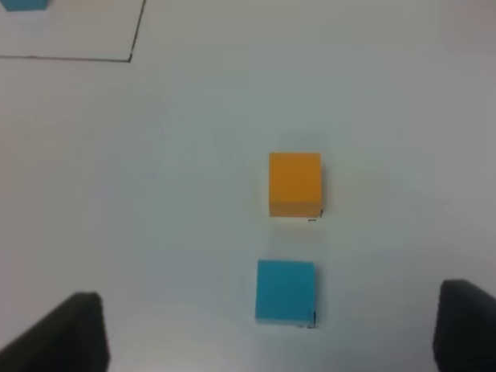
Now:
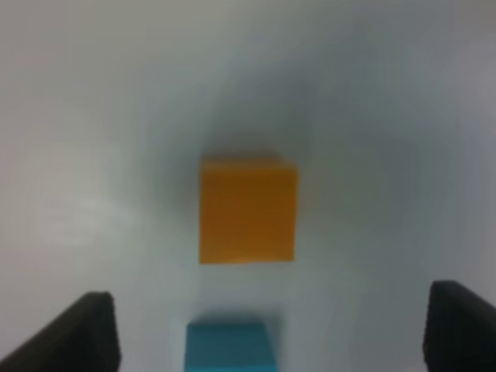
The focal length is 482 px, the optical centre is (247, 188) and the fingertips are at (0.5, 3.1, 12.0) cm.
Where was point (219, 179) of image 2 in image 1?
[277, 154]
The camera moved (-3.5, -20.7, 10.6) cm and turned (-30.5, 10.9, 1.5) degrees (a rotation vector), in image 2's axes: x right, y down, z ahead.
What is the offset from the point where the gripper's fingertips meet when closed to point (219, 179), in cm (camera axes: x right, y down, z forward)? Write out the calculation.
Same point in image 1: (277, 154)
Lens distortion: small
Corrected for the turn = (277, 154) rotated by (30.5, -10.9, -1.5) degrees = (174, -146)
Parallax in y = -146 - 179 = -325 px
Pixels from centre = -146 - 188 = -334 px
Depth = (focal length * move down - pixels from centre * move ahead) / parallax = (482 * (-20.7) - (-334) * 10.6) / (-325) = (-9977.4 - (-3540.4)) / (-325) = -6437 / (-325) = 19.8 cm
Right of the camera = (x - centre x) * depth / focal length = (219 - 247) * 19.8 / 482 = -1.2 cm
Down from the camera = (y - centre y) * depth / focal length = (179 - 188) * 19.8 / 482 = -0.4 cm
Offset = (right, down, depth) - fingertips = (-1.2, -0.4, 19.8) - (0.5, 3.1, 12.0) = (-1.7, -3.5, 7.8) cm
Between the fingers? no
